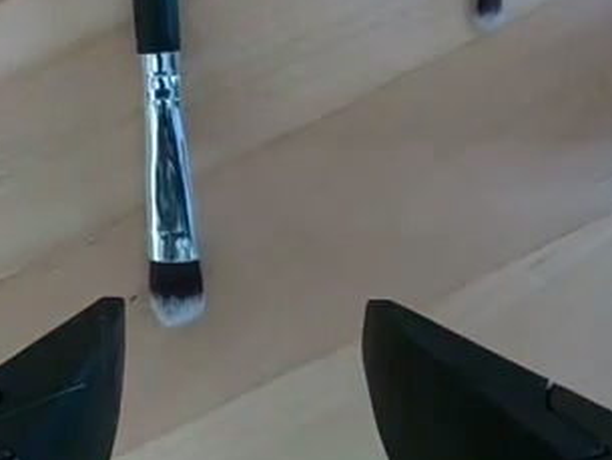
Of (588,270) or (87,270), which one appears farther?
(588,270)

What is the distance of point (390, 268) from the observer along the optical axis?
143mm

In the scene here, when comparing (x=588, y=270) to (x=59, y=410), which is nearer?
(x=59, y=410)

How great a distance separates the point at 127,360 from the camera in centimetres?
13.4

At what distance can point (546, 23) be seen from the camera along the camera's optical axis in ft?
0.449

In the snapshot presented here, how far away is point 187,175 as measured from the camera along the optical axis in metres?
0.125

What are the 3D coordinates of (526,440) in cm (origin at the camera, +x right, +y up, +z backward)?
(2.1, -2.0, -6.9)

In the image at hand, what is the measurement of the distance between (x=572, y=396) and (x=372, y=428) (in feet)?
0.267

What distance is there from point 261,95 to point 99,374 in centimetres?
6.5

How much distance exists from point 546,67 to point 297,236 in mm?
60

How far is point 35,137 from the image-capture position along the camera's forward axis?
0.116 meters

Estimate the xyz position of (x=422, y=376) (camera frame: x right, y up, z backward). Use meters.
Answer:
(0.014, -0.019, -0.088)

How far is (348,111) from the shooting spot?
13.1 cm

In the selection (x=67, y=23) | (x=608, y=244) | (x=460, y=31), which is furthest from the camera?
(x=608, y=244)

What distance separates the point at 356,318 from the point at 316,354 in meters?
0.012

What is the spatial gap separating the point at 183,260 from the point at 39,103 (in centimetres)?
4.2

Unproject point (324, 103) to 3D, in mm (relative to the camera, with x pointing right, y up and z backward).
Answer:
(3, 25, -129)

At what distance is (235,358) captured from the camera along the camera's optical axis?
0.459 feet

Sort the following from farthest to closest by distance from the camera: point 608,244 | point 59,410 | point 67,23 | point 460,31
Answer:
point 608,244
point 460,31
point 67,23
point 59,410

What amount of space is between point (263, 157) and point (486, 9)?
0.051 m

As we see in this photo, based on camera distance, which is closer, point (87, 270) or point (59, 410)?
point (59, 410)

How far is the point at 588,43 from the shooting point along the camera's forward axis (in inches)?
5.53

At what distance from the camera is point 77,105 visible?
117mm
